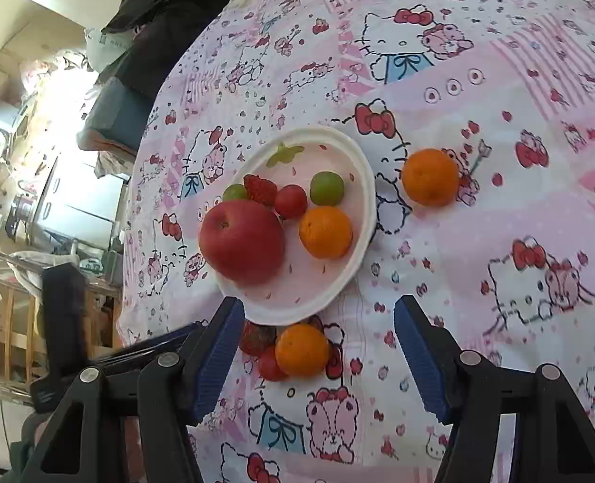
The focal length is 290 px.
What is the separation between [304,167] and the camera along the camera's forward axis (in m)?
0.304

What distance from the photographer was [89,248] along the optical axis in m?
2.051

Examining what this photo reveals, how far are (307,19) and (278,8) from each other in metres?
0.156

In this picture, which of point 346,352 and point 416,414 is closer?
point 416,414

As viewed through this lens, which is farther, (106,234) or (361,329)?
(106,234)

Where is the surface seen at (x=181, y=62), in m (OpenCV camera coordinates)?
(-0.268, -0.396, 0.532)

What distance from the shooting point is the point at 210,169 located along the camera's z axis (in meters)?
0.380

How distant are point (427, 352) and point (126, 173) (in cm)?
103.0

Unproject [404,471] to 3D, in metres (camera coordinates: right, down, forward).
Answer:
(0.065, 0.150, 0.137)

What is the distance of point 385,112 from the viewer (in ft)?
0.775

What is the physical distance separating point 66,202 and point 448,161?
2763mm

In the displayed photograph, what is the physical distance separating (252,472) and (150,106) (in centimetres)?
72.6

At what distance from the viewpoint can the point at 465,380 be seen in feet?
0.214

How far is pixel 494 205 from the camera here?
171 millimetres

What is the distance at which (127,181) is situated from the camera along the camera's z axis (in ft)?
8.233

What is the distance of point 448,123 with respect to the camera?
198 millimetres

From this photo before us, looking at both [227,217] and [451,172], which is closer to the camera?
[451,172]

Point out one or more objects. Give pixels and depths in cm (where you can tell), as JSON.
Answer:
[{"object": "strawberry", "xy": [260, 189], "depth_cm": 30.2}, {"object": "cherry tomato", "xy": [290, 202], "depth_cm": 27.8}, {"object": "red apple", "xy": [242, 240], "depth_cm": 25.3}, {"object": "wooden chair", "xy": [8, 334]}, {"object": "white plate", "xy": [369, 195], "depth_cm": 22.3}]
